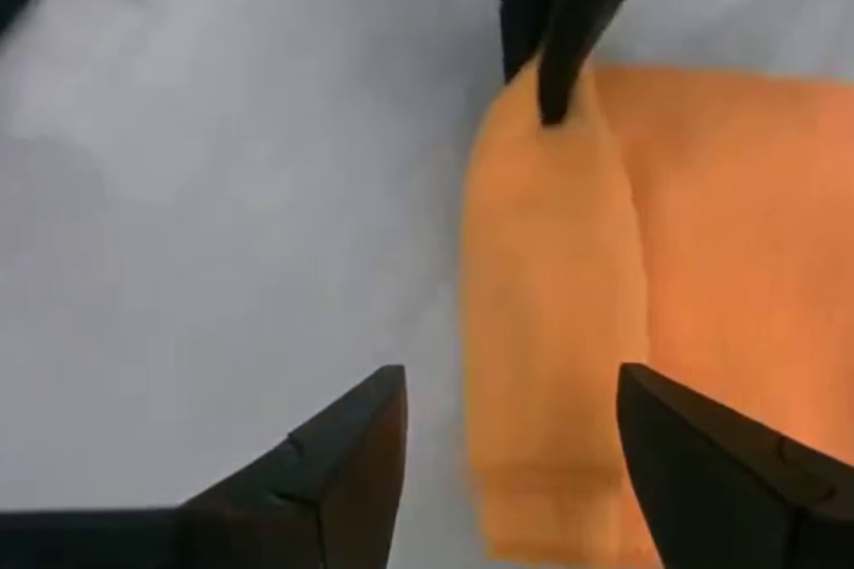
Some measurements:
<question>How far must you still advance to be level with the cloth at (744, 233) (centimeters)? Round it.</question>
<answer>8</answer>
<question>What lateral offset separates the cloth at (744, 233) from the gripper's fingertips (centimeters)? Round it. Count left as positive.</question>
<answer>-8</answer>
